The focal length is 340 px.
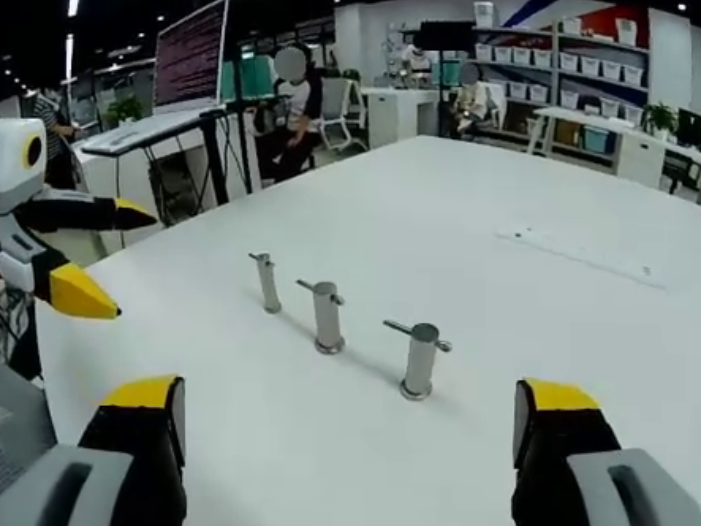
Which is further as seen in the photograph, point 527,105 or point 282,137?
point 527,105

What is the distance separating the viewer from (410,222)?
0.508m

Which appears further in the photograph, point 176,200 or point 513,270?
point 176,200

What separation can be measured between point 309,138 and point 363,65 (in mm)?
4205

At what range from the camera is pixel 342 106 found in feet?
8.993

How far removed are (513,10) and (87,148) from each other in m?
6.065

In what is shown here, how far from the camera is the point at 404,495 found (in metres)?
0.175

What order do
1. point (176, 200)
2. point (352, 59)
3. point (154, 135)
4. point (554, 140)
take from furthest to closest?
point (352, 59) > point (554, 140) > point (176, 200) > point (154, 135)

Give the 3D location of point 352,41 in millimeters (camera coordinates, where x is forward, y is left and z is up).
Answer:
(5329, -82, 4130)

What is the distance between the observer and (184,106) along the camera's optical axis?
638 mm

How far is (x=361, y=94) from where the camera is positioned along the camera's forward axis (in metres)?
3.392

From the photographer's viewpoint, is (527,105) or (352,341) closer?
(352,341)

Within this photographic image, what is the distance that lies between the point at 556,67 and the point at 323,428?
5.258 metres

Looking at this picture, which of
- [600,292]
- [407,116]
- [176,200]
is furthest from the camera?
[407,116]

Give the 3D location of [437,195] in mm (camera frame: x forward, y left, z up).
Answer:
(605, -164, 124)

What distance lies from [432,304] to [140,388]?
0.284 m

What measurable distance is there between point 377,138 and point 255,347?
3.535 m

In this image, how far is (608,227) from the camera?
472mm

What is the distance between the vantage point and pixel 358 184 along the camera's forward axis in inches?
26.33

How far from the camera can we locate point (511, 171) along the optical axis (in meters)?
0.740

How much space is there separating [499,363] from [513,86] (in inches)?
207.03

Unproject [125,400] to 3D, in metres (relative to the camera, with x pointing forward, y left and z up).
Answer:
(0.108, 0.092, -0.059)

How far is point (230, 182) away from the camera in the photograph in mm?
2112
